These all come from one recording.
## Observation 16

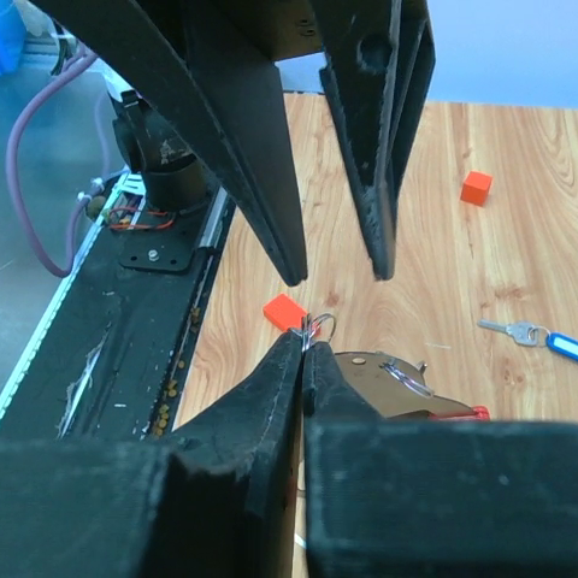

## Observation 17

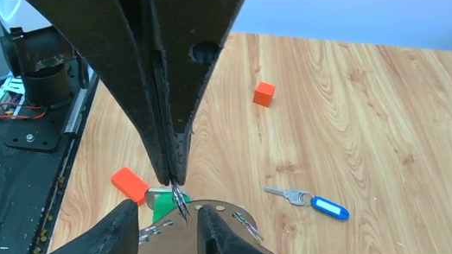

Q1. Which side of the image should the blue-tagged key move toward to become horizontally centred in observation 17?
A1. left

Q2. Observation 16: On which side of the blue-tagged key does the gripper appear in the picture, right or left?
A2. left

